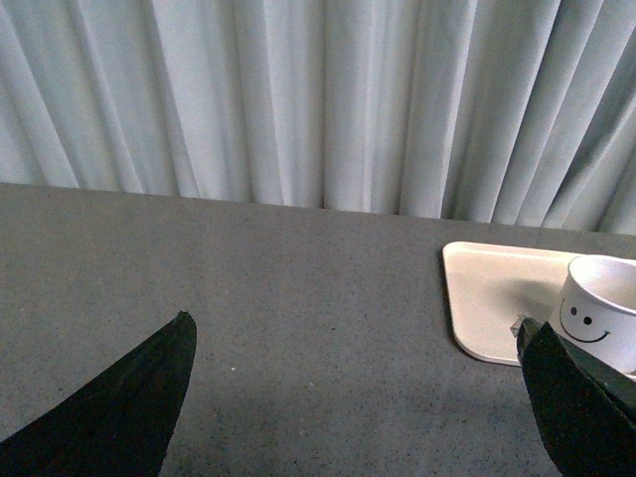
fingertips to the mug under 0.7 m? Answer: Yes
